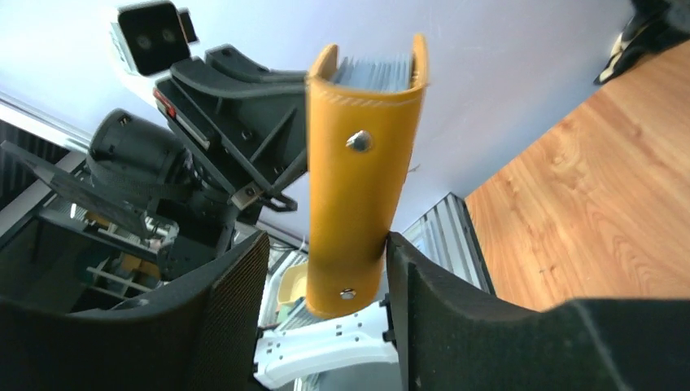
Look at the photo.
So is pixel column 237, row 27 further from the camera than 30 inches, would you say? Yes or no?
No
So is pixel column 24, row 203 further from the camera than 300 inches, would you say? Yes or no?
No
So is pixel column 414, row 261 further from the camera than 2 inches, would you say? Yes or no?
Yes
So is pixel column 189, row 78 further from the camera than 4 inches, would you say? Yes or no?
Yes
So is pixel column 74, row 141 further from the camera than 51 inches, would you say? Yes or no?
No
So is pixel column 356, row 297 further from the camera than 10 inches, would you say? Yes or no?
No
